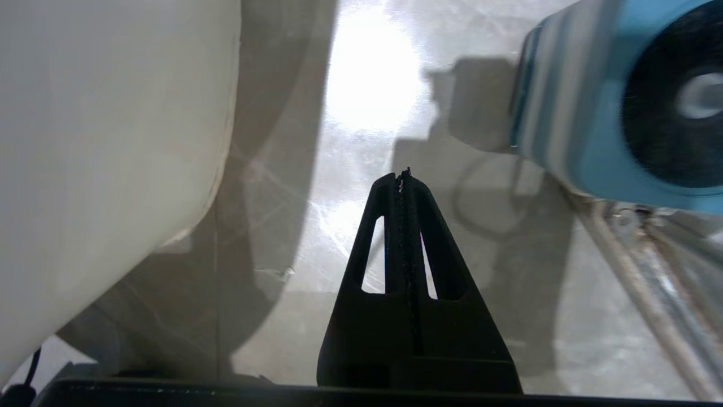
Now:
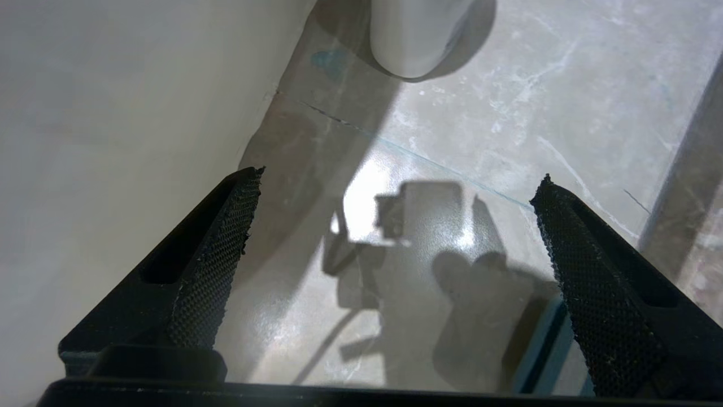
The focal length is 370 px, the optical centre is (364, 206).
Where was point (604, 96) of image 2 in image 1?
out of view
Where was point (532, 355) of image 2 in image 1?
[524, 81]
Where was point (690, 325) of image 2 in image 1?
on the gripper
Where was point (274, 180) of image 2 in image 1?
[272, 16]
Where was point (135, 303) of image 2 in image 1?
on the gripper
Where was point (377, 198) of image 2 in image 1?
out of view
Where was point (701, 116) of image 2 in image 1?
out of view
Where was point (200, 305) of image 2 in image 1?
on the gripper
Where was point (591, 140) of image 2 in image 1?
out of view
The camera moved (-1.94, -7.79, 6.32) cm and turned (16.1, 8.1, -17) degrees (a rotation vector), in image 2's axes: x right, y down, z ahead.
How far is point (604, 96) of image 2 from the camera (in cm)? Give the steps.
Same point in image 1: out of view, so can't triangulate
Depth by eye ≈ 29.5 cm
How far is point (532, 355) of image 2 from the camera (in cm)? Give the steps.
Same point in image 1: (524, 81)
Lens distortion: small
With the camera's turn undone = (524, 81) rotated by (-16.1, -8.1, 17) degrees = (473, 231)
Parallax in y = 231 - 355 = -124 px
Pixels from centre = 231 - 206 = 25 px
Depth = (focal length × move down - pixels from centre × move ahead) / parallax = (370 × (-7.79) - 25 × 6.32) / (-124) = (-2882.3 - 158) / (-124) = -3040.3 / (-124) = 24.5 cm
